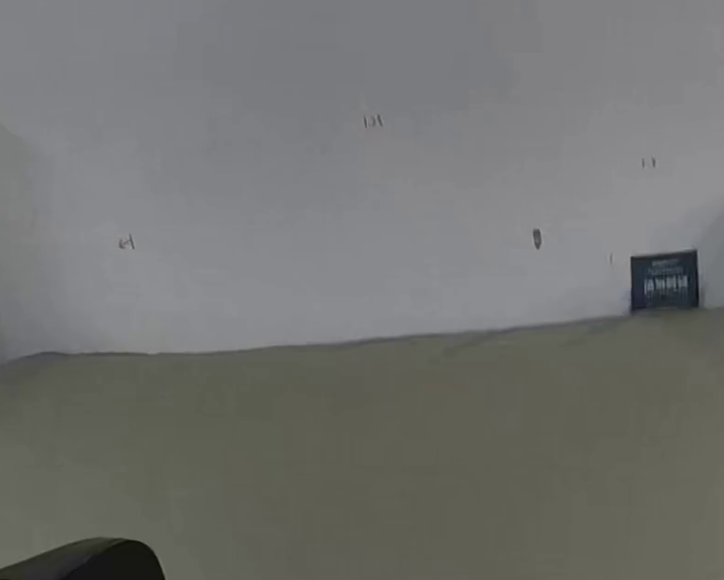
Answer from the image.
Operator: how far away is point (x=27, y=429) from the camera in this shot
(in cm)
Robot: approx. 87.6 centimetres
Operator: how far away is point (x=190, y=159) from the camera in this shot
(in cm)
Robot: approx. 116.7 centimetres
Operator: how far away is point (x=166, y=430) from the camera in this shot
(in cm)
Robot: approx. 83.7 centimetres
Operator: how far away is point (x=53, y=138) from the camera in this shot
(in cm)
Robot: approx. 120.3 centimetres
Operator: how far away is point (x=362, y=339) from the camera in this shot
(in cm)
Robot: approx. 115.7 centimetres
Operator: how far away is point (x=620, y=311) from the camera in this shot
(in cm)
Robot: approx. 112.3 centimetres
